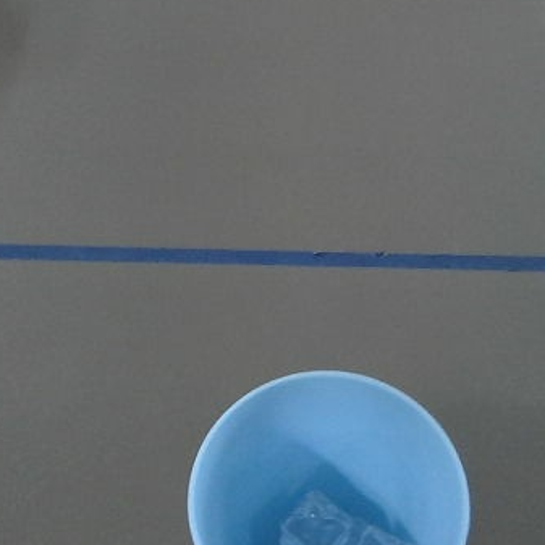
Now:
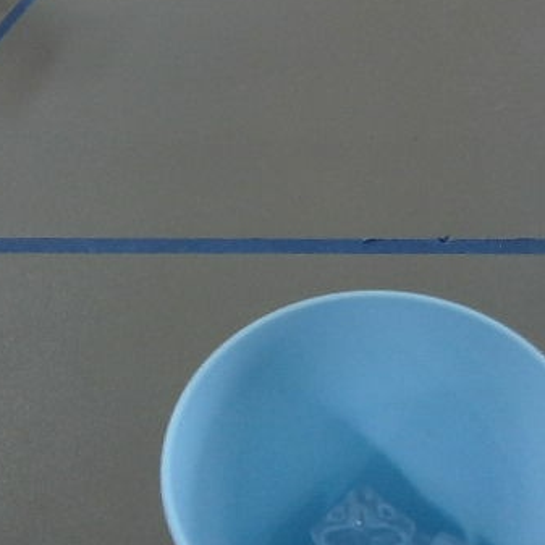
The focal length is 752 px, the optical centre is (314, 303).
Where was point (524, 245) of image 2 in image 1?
[446, 260]
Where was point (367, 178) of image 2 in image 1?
[318, 190]
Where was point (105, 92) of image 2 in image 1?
[78, 86]
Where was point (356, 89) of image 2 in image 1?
[308, 92]
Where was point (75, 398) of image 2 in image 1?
[85, 398]
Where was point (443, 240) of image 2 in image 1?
[381, 253]
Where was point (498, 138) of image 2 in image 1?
[430, 151]
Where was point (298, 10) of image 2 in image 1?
out of view
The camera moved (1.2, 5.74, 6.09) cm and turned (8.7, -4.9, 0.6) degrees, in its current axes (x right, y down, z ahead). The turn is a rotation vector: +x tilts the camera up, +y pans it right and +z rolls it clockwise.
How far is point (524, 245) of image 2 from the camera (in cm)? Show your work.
Same point in image 1: (446, 260)
Lens distortion: small
Without the rotation = (446, 260) rotated by (-8.7, 4.9, -0.6) degrees = (514, 373)
Disparity in y = 373 - 245 = 128 px
Pixels from centre = 373 - 303 = 70 px
Depth = (focal length * move down - pixels from centre * move ahead) / disparity = (752 * 5.74 - 70 * 6.09) / 128 = (4316.48 - 426.3) / 128 = 3890.18 / 128 = 30.4 cm
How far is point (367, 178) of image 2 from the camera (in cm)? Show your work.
Same point in image 1: (318, 190)
Lens distortion: small
Without the rotation = (318, 190) rotated by (-8.7, 4.9, -0.6) degrees = (382, 304)
Disparity in y = 304 - 178 = 126 px
Pixels from centre = 304 - 303 = 1 px
Depth = (focal length * move down - pixels from centre * move ahead) / disparity = (752 * 5.74 - 1 * 6.09) / 126 = (4316.48 - 6.09) / 126 = 4310.39 / 126 = 34.2 cm
